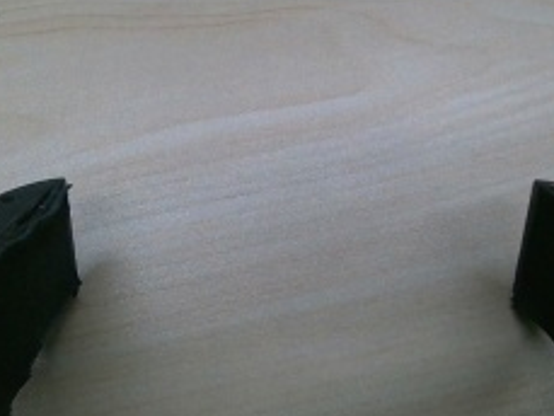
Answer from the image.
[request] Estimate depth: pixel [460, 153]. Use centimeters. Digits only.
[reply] 12
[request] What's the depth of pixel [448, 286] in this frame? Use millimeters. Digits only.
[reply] 108
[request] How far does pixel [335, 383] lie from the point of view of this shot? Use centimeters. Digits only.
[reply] 10
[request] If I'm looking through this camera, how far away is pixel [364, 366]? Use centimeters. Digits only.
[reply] 10
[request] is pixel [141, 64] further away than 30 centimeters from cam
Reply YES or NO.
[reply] NO.
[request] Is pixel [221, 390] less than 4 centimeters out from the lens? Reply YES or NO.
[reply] NO.
